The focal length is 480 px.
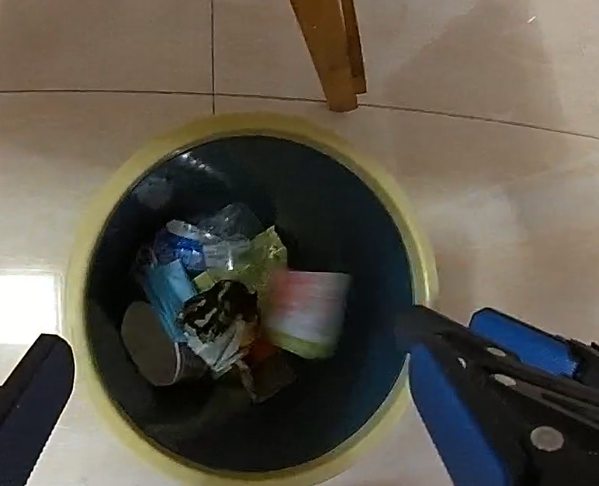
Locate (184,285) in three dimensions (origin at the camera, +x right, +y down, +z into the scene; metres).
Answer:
(-0.104, 0.039, 0.426)

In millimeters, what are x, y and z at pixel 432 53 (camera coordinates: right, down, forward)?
(202, -275, 654)

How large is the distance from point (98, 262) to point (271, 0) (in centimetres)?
46.4

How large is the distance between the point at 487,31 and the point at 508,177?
0.822 ft

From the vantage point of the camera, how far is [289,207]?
1.420ft

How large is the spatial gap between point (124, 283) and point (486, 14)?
0.70 m

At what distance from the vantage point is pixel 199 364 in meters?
0.45

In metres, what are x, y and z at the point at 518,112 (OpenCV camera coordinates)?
(0.363, -0.206, 0.707)

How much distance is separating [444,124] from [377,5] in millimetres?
196

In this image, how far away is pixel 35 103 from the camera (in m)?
0.48

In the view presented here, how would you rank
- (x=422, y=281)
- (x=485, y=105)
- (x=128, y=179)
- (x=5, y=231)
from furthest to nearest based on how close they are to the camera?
1. (x=485, y=105)
2. (x=5, y=231)
3. (x=422, y=281)
4. (x=128, y=179)

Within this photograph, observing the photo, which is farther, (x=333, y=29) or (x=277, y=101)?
(x=277, y=101)

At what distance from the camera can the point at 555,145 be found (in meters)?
0.73

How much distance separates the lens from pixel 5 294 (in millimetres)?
456

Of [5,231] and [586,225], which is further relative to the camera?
[586,225]

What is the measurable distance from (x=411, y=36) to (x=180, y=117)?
1.173 ft

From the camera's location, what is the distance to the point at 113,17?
51.9 cm

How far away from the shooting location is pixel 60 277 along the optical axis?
47.8 cm

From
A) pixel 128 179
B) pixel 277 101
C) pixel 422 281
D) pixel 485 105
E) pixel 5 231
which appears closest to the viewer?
pixel 128 179

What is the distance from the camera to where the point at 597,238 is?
76.0cm

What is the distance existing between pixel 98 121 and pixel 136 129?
1.83 inches

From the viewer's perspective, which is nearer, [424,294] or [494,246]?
[424,294]

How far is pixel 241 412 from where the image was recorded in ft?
1.40
